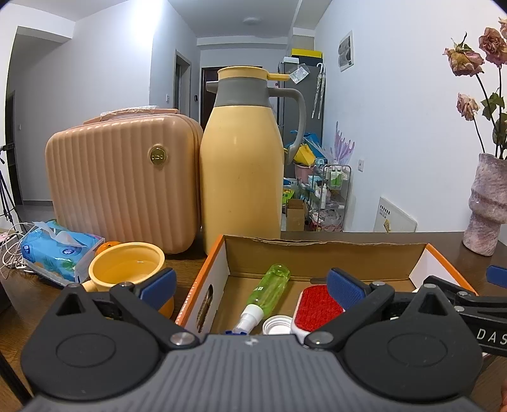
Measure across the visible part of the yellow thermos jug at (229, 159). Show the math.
True size ≈ 13.1 cm
Edges: (200, 157), (283, 165)
Apparent size = √((283 − 200)² + (165 − 157)²) = 83 px
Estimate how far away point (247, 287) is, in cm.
32.4
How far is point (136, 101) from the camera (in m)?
2.164
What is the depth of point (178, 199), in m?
0.345
